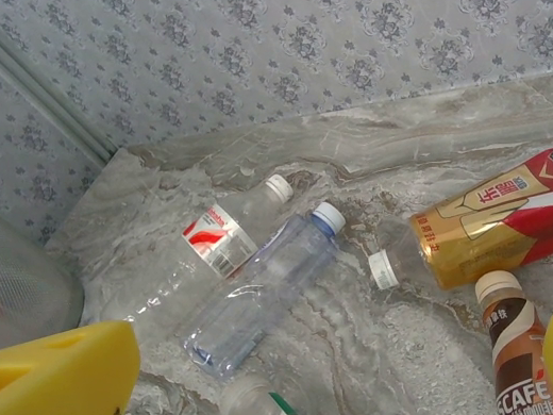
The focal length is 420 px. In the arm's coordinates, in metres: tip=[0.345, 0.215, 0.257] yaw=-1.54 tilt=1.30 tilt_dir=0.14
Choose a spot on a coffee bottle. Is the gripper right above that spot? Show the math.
Coffee bottle: pixel (518, 351)
Going straight down, the gripper lands: below the image
Gap right in the image ≈ 0.042 m
Gap up in the image ≈ 0.070 m
Image right, in the arm's axes = (cos(yaw), sin(yaw)) = (cos(-1.54), sin(-1.54)) = (0.031, -1.000)
Image up, in the arm's axes = (-sin(yaw), cos(yaw)) = (1.000, 0.031)
Move = gap right × image right + gap up × image up = 0.042 × (0.031, -1.000) + 0.070 × (1.000, 0.031) = (0.071, -0.040) m
Goal = tip + move = (0.345, 0.215) + (0.071, -0.040) = (0.416, 0.175) m
Length of the move = √(0.071² + (-0.040)²) = 0.081 m
Lined up (within 0.02 m)? 0.081 ≥ 0.02, so no
